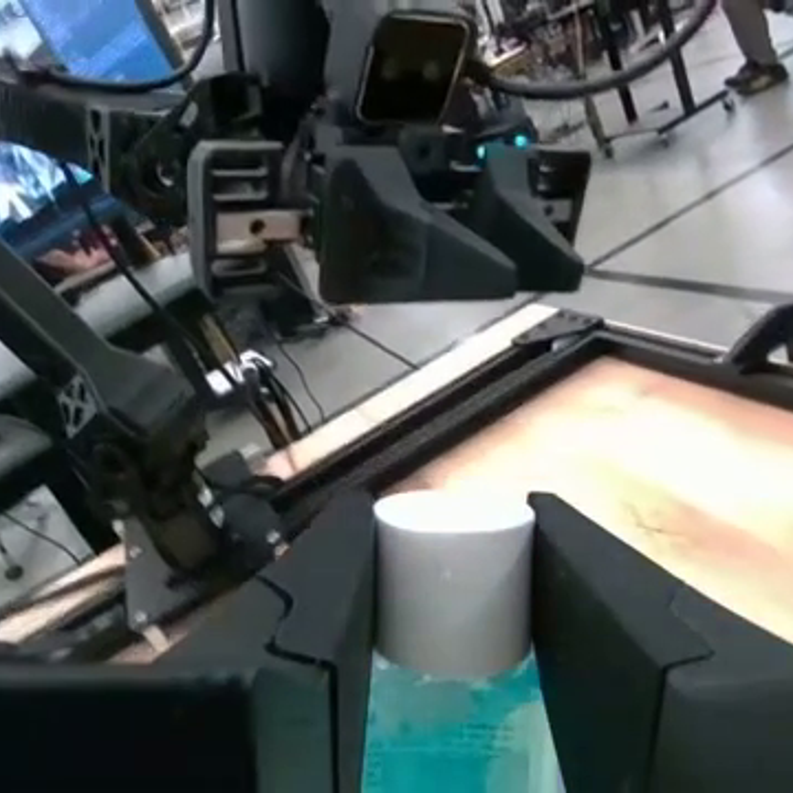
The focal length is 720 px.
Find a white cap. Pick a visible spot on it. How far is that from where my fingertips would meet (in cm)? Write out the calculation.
Where the fingertips would meet: at (450, 520), depth ≈ 10.9 cm
White cap: at (452, 536), depth ≈ 8.8 cm
Forward = object depth - fingertip depth = 8.8 - 10.9 = -2.1 cm
Right of the fingertips ≈ -0.2 cm
Down from the fingertips ≈ -0.1 cm
Total distance = √(forward² + right² + down²) = √((-2.1)² + (-0.2)² + (-0.1)²) = 2.1 cm
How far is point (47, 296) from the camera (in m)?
0.489
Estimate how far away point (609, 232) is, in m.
3.629
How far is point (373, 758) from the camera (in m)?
0.095
